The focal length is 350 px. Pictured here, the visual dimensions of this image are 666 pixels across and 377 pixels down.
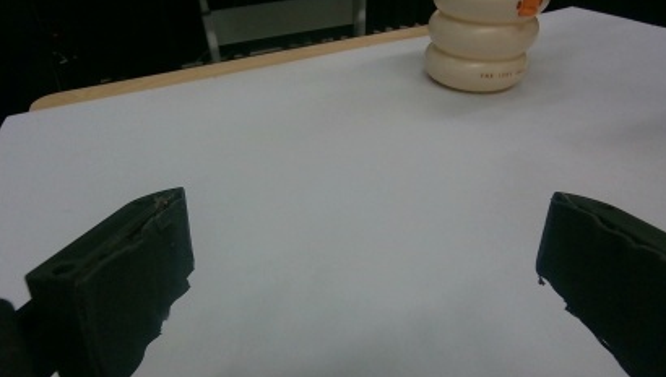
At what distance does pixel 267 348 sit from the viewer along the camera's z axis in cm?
15.7

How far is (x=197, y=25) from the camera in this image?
4.964ft

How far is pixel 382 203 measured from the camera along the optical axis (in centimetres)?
22.8

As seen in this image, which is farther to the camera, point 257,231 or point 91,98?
point 91,98

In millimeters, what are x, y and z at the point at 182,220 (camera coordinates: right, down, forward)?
(-37, 8, 86)

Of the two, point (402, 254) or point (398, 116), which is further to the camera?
point (398, 116)

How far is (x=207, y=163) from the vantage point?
0.266 metres

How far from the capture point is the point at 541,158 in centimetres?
26.5

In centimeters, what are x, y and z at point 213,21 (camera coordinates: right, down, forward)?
(-51.8, -72.2, 151.4)

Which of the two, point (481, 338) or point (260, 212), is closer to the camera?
point (481, 338)

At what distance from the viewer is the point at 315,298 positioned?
176 mm

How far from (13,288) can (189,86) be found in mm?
251

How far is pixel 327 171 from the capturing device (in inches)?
10.06

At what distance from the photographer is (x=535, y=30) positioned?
32.1cm

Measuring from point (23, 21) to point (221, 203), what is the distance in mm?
1246

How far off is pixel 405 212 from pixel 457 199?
38 millimetres

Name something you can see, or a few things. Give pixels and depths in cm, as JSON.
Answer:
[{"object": "cup", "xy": [483, 44], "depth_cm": 31.5}]

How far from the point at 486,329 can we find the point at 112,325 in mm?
155
